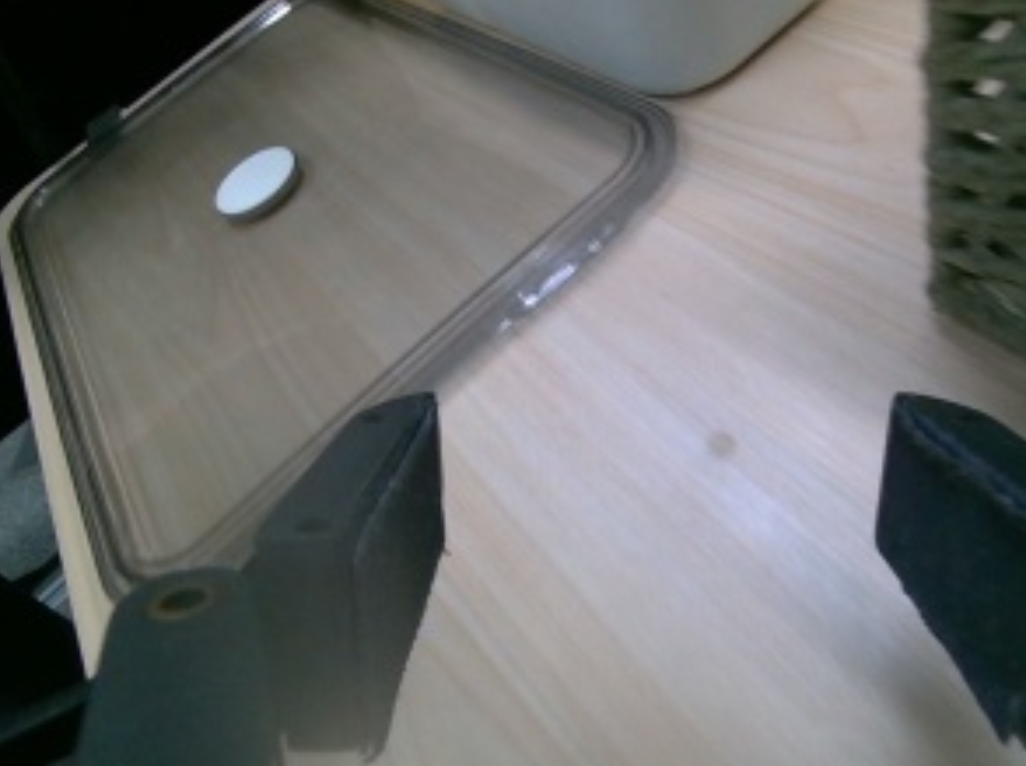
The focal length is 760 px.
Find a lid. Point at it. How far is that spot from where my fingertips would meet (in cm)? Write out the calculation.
Where the fingertips would meet: at (653, 440), depth ≈ 11.2 cm
Lid: at (232, 323), depth ≈ 25.2 cm
Ahead = object depth − fingertip depth = 25.2 − 11.2 = 14.0 cm
Right of the fingertips ≈ -12.9 cm
Down from the fingertips ≈ -3.1 cm
Distance = √(ahead² + right² + down²) = √(14.0² + (-12.9)² + (-3.1)²) = 19.3 cm
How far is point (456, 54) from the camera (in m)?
0.297
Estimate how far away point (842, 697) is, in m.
0.126
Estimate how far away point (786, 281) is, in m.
0.178
